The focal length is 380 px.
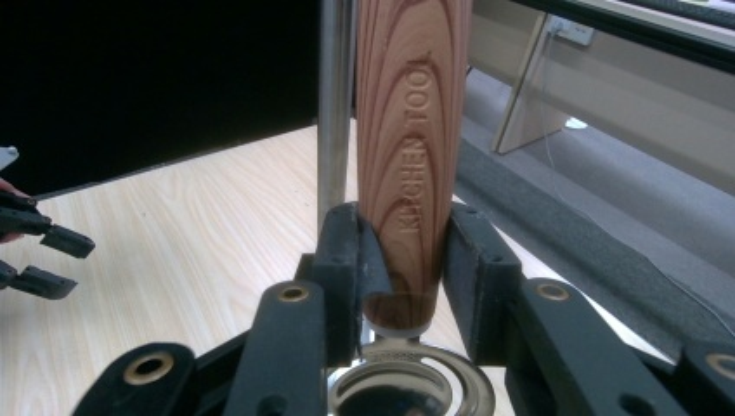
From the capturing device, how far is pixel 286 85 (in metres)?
0.827

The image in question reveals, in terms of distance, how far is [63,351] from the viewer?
356 millimetres

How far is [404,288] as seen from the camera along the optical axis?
0.097m

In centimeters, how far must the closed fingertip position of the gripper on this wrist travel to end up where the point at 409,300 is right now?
2.3

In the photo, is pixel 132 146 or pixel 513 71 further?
pixel 513 71

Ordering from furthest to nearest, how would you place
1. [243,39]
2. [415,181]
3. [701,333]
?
1. [701,333]
2. [243,39]
3. [415,181]

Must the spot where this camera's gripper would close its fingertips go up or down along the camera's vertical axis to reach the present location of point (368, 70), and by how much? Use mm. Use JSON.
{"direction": "up", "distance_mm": 36}

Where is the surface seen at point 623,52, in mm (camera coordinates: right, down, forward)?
(879, -531, 1282)

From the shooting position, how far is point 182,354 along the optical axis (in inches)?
2.35

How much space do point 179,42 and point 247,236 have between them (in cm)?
42.1

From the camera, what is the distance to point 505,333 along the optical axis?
3.05 inches

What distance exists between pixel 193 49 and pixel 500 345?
767 mm

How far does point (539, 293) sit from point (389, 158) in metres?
0.042

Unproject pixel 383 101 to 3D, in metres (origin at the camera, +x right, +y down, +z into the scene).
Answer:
(0.004, -0.023, 0.082)

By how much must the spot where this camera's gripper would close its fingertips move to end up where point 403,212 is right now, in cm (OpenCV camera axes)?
(0.0, -0.5, -2.2)

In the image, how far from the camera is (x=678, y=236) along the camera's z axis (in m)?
1.526

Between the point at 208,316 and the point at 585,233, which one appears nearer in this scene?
the point at 208,316

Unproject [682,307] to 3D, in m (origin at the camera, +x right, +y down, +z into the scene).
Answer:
(1.071, 0.340, 1.270)

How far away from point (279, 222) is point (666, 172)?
2115mm

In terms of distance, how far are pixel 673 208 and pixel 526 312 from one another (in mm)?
2077

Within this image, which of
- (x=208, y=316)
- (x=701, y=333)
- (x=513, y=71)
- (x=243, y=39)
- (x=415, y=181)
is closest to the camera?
(x=415, y=181)

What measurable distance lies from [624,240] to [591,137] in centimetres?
78.7

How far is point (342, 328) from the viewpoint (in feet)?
0.254

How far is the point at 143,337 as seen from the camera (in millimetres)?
372

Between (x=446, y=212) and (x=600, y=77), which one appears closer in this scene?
(x=446, y=212)

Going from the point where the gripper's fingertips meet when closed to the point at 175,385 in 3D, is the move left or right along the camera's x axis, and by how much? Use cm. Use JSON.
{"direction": "left", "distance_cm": 3.6}

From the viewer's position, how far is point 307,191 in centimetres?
55.3
